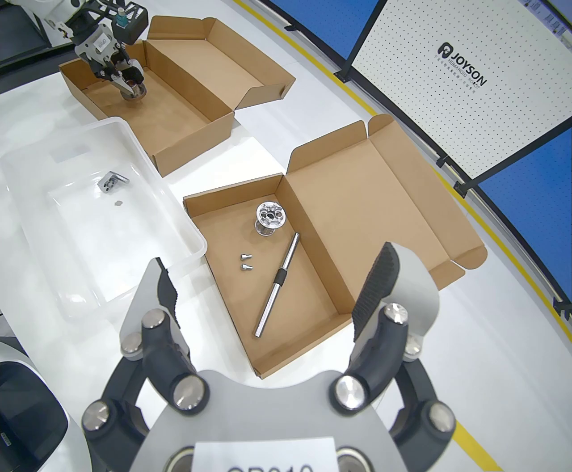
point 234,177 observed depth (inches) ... 19.2
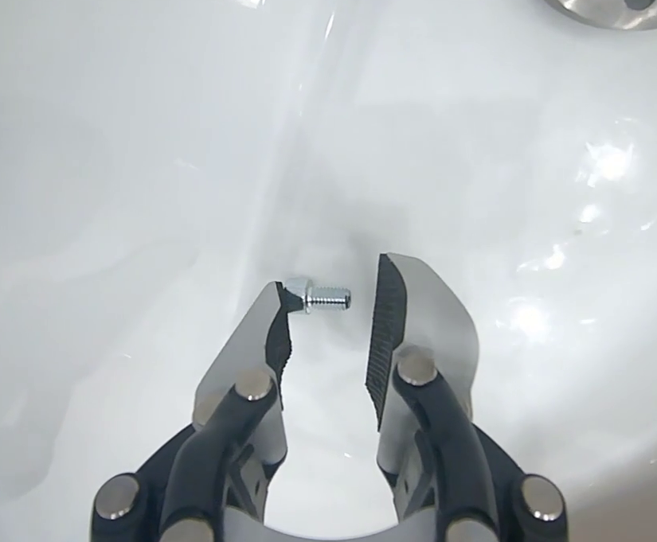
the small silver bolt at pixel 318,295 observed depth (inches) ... 5.5
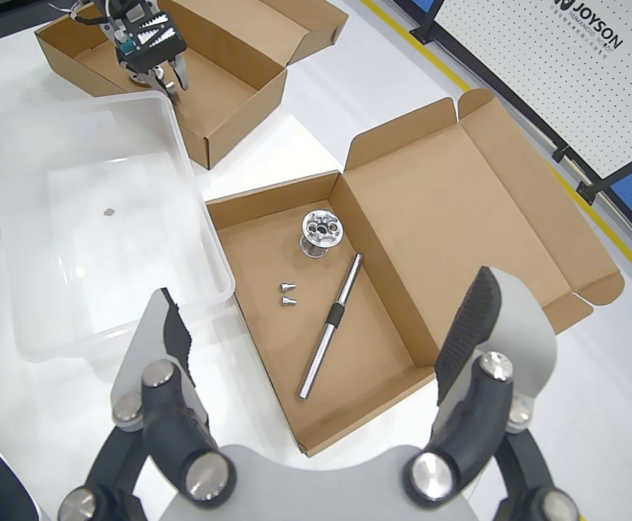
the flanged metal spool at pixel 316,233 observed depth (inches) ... 16.3
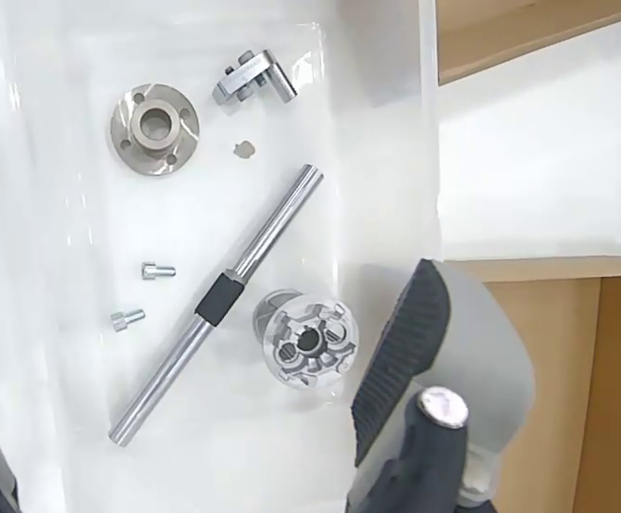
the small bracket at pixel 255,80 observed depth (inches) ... 11.5
